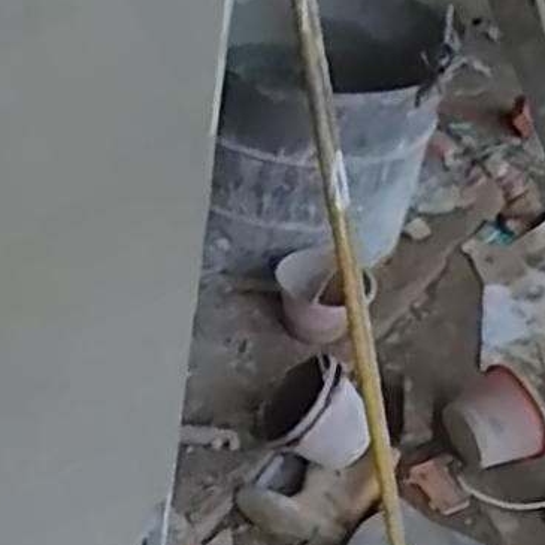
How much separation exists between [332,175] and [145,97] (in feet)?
0.926

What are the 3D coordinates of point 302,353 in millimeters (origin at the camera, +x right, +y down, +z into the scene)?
(72, 201, 2274)

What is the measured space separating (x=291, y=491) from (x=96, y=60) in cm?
113.2

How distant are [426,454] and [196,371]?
0.577 meters

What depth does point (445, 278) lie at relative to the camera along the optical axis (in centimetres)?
267.3

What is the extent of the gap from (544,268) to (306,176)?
0.876m

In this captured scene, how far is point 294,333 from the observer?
7.469ft

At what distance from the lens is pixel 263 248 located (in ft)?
7.781

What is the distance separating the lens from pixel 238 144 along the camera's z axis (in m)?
2.210

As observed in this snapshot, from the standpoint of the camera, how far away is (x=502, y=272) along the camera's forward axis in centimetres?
273.6

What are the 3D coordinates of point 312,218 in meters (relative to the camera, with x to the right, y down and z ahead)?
(0.095, -0.125, 2.310)

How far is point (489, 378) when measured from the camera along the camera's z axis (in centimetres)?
215.2

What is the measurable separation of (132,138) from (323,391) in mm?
820

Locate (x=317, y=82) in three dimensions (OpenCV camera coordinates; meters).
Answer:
(0.056, -0.246, 1.281)

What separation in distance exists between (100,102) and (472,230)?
1.756m

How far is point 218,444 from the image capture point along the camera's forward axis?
1961 millimetres

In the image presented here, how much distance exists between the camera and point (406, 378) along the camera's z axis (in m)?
2.275

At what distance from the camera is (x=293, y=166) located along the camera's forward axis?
2.237 meters
